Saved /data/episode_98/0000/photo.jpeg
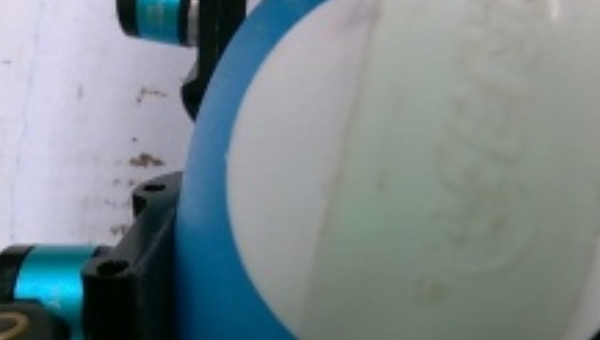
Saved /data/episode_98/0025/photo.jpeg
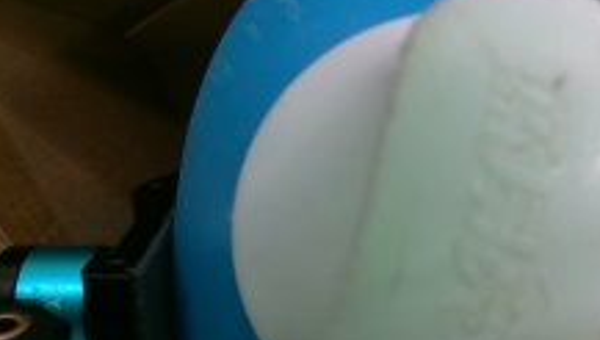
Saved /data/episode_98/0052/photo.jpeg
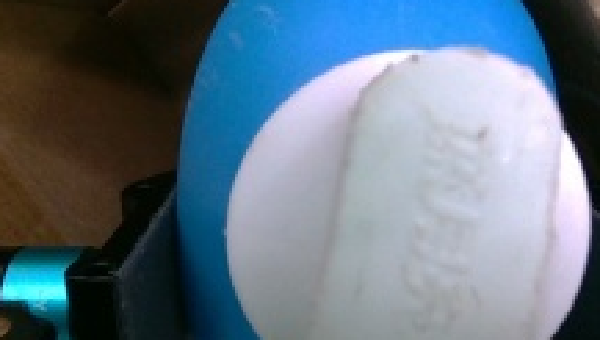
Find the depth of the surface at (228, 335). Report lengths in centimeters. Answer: 8.3
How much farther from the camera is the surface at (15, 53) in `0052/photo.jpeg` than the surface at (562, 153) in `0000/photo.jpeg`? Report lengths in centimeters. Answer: 8.2
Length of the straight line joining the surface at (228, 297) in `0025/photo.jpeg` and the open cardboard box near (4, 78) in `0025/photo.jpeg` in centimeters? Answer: 6.9
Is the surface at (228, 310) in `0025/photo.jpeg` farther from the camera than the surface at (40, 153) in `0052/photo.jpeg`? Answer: no
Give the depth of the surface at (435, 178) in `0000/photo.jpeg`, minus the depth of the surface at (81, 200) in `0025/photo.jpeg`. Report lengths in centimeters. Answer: -4.6
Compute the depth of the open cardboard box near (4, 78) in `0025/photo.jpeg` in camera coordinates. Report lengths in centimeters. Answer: 11.8
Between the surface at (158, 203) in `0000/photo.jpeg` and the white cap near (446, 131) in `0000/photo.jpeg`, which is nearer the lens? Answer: white cap near (446, 131) in `0000/photo.jpeg`
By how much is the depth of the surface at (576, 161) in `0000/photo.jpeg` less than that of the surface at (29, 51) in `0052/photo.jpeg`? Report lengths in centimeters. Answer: 9.0
